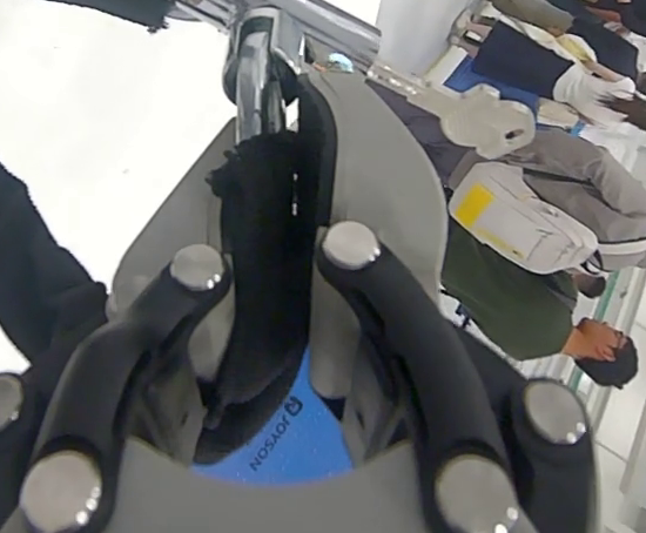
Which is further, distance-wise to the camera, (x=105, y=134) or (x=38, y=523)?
(x=105, y=134)

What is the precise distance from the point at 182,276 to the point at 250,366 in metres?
0.026

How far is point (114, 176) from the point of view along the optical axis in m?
0.539

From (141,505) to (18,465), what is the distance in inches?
0.74

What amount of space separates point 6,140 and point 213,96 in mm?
263

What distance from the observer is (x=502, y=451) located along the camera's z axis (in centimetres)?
7.5

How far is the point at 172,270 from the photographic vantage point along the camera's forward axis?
0.093 meters

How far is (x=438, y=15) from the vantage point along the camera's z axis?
3.642 metres

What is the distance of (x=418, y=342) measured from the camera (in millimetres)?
84

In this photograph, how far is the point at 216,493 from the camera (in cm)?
6.9

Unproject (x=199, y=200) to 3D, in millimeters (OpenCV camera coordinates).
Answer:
(-22, -13, 109)

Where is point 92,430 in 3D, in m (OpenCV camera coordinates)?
(-0.026, 0.019, 0.070)

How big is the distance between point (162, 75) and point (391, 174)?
17.67 inches

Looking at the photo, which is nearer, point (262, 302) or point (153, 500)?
point (153, 500)

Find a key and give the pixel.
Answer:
[488,117]

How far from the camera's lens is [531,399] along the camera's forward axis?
0.081 metres

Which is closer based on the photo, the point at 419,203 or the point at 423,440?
the point at 423,440

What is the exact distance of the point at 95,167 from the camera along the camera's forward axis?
50.1 centimetres
